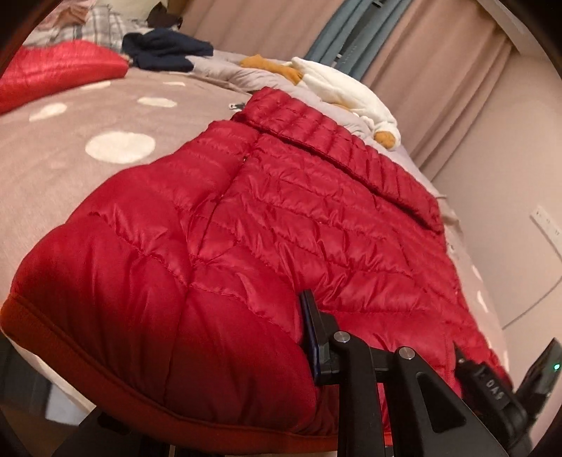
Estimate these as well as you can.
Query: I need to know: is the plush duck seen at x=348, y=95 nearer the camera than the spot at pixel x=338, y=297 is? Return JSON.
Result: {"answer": false}
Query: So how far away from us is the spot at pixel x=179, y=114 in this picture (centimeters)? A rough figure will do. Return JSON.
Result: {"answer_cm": 26}
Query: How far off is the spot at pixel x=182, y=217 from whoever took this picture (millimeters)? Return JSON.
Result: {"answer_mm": 106}
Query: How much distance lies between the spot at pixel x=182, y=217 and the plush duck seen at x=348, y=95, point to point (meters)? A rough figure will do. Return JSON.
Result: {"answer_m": 0.85}
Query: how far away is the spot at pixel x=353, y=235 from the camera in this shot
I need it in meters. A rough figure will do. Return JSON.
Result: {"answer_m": 0.16}
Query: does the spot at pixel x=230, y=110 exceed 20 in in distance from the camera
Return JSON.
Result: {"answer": false}
